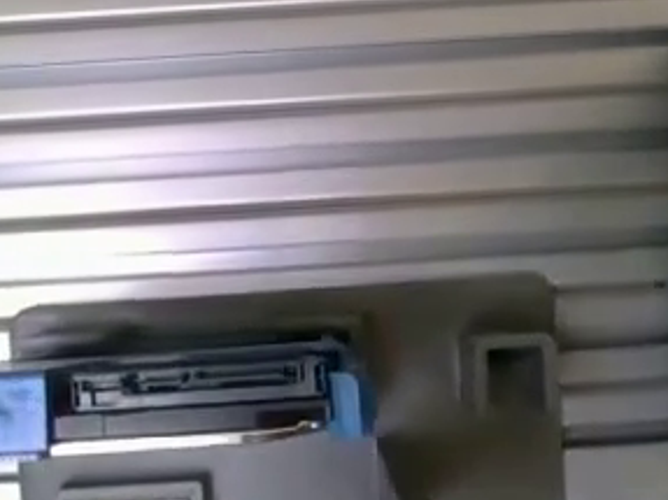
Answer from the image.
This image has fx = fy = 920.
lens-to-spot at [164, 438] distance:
21.0 centimeters
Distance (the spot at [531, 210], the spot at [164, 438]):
20.7 centimeters
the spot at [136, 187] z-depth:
36.7 centimeters
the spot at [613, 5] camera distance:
36.9 centimeters
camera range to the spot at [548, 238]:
36.9 centimeters
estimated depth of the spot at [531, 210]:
36.9 centimeters
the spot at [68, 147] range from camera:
36.8 centimeters
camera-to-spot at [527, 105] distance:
36.9 centimeters
